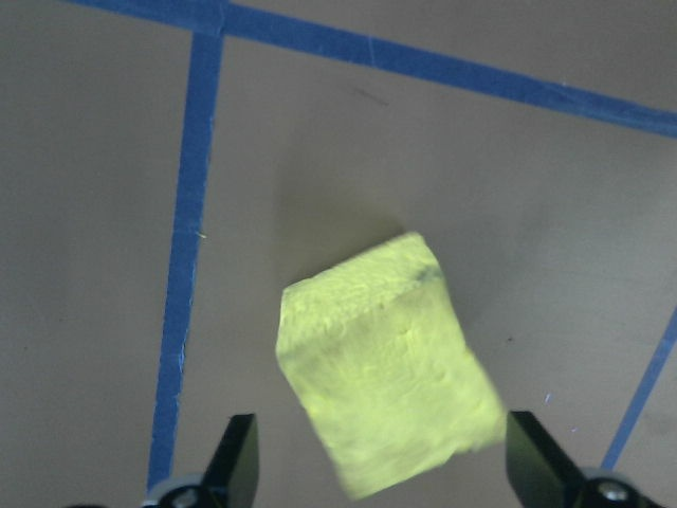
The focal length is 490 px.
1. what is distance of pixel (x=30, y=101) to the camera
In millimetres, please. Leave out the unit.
161
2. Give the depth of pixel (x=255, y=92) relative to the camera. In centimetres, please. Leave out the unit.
17.3
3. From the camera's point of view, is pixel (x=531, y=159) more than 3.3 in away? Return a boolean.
True
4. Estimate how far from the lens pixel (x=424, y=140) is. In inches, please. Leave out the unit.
7.5
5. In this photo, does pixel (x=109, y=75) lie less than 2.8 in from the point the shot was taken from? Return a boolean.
False
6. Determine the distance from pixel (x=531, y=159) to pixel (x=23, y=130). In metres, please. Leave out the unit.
0.189
